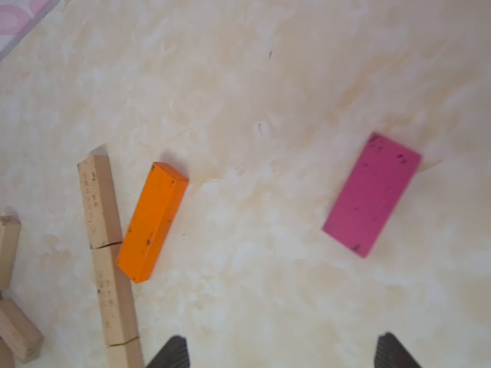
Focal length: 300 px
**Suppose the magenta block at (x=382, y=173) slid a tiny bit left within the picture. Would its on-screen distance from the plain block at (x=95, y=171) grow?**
no

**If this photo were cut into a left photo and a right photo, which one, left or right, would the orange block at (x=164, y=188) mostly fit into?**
left

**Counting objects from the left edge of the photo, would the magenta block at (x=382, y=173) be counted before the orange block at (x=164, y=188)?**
no

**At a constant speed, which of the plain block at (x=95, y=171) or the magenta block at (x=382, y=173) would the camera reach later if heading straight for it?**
the plain block

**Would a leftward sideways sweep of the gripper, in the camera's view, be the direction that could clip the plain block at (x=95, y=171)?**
yes

